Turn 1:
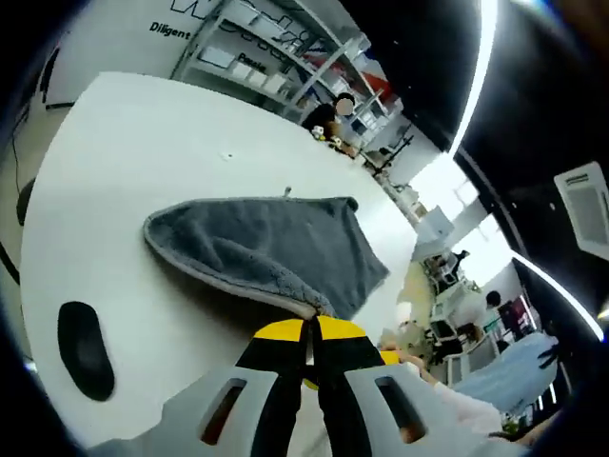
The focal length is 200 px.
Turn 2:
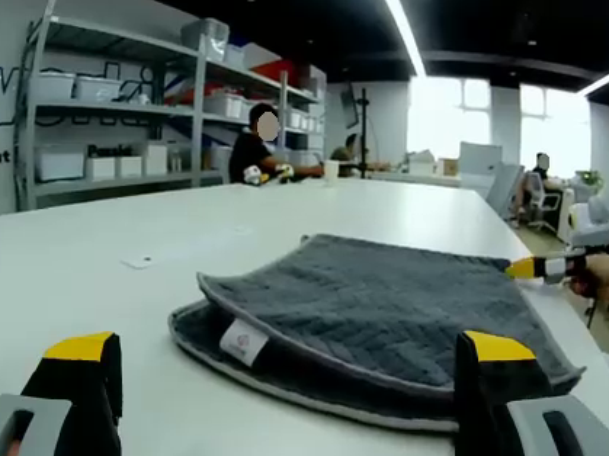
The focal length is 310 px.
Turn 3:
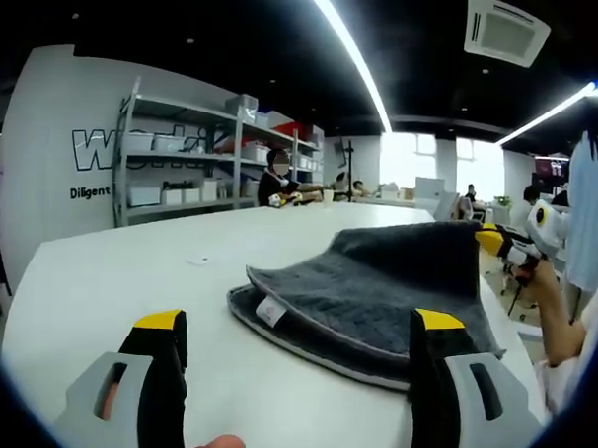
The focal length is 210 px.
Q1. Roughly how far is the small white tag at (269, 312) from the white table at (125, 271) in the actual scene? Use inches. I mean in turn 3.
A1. About 12.7 in apart.

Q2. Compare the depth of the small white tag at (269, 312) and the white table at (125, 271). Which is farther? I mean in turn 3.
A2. The white table lies farther out.

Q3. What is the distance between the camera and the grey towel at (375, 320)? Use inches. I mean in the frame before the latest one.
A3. I'd say 9.0 in.

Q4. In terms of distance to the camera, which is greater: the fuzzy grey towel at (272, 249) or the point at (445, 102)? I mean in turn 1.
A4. Farther: the point at (445, 102)

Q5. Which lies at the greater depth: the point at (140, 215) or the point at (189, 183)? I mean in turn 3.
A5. That would be the point at (189, 183).

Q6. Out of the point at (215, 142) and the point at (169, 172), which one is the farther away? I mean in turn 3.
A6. I'd go with the point at (215, 142).

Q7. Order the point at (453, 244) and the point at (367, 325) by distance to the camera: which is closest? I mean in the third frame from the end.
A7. The point at (367, 325), it seems.

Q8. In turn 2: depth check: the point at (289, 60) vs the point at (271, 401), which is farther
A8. The point at (289, 60).

